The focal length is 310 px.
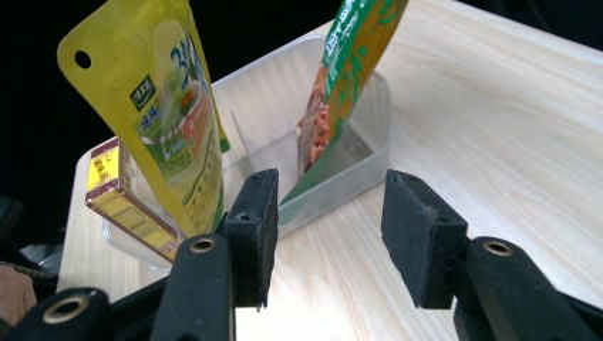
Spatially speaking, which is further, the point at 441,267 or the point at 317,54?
the point at 317,54

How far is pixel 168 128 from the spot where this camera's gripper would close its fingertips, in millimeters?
113

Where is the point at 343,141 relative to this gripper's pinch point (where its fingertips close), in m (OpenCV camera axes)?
(0.037, -0.038, 0.219)

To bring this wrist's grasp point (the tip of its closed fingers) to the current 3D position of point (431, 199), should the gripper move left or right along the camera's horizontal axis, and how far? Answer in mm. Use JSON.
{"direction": "right", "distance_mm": 25}

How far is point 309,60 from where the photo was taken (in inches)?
12.93

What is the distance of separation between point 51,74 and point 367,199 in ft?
3.072

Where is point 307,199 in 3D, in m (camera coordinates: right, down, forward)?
(0.006, 0.024, 0.250)

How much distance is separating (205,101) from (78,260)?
253 millimetres

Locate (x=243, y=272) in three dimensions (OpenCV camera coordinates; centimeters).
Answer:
(-1.4, 2.4, 7.4)

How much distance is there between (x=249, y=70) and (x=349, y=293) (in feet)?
0.746

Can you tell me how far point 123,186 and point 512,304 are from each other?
0.206 meters

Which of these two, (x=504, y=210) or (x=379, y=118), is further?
(x=379, y=118)

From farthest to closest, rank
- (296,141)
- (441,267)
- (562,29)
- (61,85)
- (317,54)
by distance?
(562,29), (61,85), (296,141), (317,54), (441,267)

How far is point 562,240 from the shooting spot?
212 millimetres

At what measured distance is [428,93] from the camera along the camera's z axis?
33.8 cm

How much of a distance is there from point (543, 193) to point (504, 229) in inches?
1.75

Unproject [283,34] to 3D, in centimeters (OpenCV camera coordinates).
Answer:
(-5.5, -43.4, 98.4)

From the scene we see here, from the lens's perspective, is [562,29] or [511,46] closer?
[511,46]

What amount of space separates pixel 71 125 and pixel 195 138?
36.62 inches

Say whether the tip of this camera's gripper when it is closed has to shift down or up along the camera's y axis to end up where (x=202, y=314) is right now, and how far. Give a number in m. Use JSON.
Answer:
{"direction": "down", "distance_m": 0.017}

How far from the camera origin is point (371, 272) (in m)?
0.238

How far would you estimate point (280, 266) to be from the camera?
0.265m

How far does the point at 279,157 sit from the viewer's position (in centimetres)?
34.6

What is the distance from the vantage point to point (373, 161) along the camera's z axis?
0.822ft

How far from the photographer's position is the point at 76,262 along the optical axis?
13.44 inches

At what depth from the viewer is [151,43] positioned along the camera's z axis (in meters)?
0.155

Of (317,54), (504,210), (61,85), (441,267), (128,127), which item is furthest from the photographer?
(61,85)
